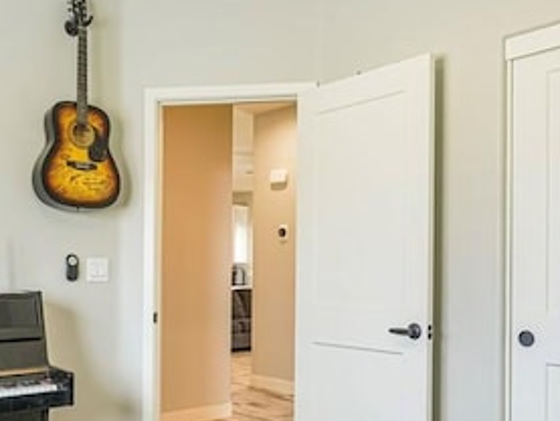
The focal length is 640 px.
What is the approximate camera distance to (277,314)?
6.08 meters

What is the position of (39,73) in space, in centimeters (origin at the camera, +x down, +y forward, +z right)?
(-64, 310, -116)

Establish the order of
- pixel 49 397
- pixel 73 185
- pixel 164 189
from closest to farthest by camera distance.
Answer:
pixel 49 397
pixel 73 185
pixel 164 189

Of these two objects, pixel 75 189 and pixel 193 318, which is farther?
pixel 193 318

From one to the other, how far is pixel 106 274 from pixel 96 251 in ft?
0.41

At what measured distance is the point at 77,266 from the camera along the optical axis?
310cm

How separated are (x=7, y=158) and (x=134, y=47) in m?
0.89

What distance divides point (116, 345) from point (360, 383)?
4.17ft

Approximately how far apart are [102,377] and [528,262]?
6.79 ft

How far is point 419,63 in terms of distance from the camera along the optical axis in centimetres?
273

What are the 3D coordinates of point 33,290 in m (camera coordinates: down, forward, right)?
(0.38, 2.90, -1.15)

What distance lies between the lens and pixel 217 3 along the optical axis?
11.1 feet

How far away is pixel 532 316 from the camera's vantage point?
247cm

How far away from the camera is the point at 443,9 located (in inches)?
112

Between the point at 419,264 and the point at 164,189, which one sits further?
the point at 164,189

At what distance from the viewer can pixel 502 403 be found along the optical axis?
250cm

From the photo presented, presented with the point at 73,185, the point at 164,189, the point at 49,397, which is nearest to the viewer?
the point at 49,397

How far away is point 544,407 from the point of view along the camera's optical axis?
240 centimetres

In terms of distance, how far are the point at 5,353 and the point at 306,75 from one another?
1.91 m

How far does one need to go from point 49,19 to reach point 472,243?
222 centimetres

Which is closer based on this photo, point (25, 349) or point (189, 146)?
point (25, 349)

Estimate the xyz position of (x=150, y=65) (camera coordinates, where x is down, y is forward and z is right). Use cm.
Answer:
(-73, 336, -67)

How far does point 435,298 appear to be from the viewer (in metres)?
2.73
